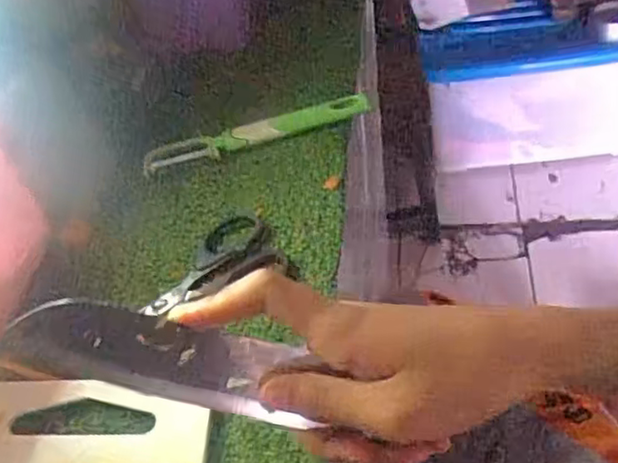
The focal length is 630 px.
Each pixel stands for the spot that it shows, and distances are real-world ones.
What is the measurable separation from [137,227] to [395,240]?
1.19 m

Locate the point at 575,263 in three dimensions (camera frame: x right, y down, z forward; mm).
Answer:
(656, 79, 1553)

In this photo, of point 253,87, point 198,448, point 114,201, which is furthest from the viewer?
point 253,87

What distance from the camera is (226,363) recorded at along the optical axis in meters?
0.28

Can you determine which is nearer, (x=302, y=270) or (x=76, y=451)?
(x=76, y=451)

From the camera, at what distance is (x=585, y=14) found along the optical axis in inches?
55.77

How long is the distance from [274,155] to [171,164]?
7.6cm

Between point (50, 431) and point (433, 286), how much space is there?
132.7 cm

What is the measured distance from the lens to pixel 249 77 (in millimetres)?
918

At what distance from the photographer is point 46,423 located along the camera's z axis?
356 millimetres

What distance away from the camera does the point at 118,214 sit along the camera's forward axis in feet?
1.46

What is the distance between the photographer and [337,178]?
44.1cm

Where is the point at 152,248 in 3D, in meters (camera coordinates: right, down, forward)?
(-0.107, 0.012, 0.428)

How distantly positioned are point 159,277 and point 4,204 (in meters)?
0.11

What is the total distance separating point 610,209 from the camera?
166.0 centimetres

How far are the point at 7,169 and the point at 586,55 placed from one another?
1316 millimetres

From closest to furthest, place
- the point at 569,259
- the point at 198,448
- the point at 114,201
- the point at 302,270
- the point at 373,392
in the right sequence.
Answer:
the point at 373,392 < the point at 198,448 < the point at 302,270 < the point at 114,201 < the point at 569,259

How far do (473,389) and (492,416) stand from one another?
0.58 inches

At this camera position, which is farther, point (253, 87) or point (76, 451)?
point (253, 87)

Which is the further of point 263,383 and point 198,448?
point 198,448

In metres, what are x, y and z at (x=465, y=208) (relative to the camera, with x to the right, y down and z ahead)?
(0.412, -0.062, 1.661)

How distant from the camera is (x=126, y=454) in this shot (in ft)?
1.12

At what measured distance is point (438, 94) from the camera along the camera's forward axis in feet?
4.79
